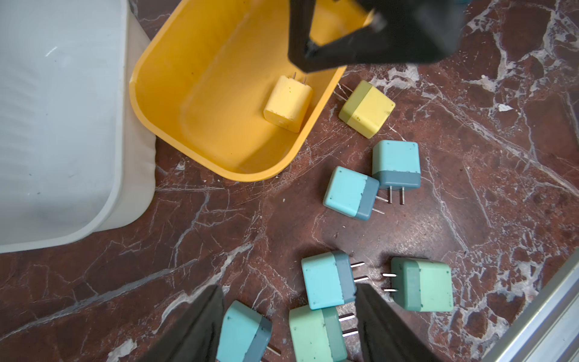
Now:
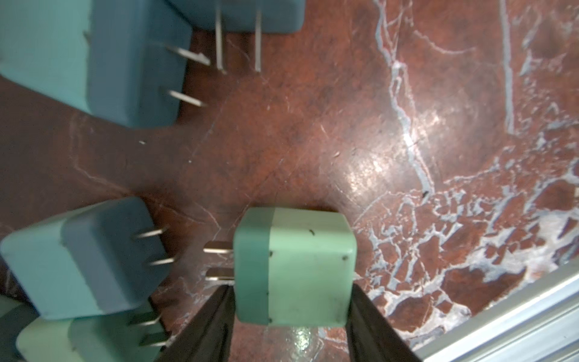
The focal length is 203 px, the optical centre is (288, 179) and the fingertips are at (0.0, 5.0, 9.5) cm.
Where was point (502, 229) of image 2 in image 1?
[504, 271]
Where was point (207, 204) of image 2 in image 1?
[369, 255]
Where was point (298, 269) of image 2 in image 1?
[429, 276]
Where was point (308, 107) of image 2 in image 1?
[412, 215]
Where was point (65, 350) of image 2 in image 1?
[320, 326]
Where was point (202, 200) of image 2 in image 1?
[367, 253]
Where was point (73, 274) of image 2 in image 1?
[335, 279]
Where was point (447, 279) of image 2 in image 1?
[488, 300]
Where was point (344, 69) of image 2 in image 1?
[424, 202]
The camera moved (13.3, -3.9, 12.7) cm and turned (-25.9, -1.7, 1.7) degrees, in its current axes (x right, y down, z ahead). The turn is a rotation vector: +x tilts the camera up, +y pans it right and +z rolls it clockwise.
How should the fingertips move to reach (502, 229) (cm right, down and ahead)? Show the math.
In image 1: (504, 271)
Lens distortion: small, but non-square pixels can throw off triangulation
Depth by eye ≈ 9.6 cm
Right of the camera ≈ 10.2 cm
Down from the camera ≈ 2.2 cm
Offset = (right, down, depth) - fingertips = (10.2, 2.2, 9.6) - (0.0, 5.0, 9.5) = (10.2, -2.8, 0.1) cm
Between the fingers? no
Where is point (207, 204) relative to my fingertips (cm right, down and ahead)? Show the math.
In image 1: (369, 255)
Lens distortion: small
Corrected for the turn = (369, 255) rotated by (25.9, 1.7, -1.7) degrees = (372, 158)
Parallax in x = 372 - 207 = 165 px
Pixels from centre = 372 - 288 = 84 px
Depth = (focal length × move right - pixels from centre × move ahead) / parallax = (203 × 13.3 - 84 × 12.7) / 165 = (2699.9 - 1066.8) / 165 = 1633.1 / 165 = 9.9 cm
Right of the camera = (x - centre x) × depth / focal length = (207 - 288) × 9.9 / 203 = -4.0 cm
Down from the camera = (y - centre y) × depth / focal length = (204 - 179) × 9.9 / 203 = 1.2 cm
Offset = (right, down, depth) - fingertips = (-4.0, 1.2, 9.9) - (0.0, 5.0, 9.5) = (-4.0, -3.8, 0.4) cm
Between the fingers? no
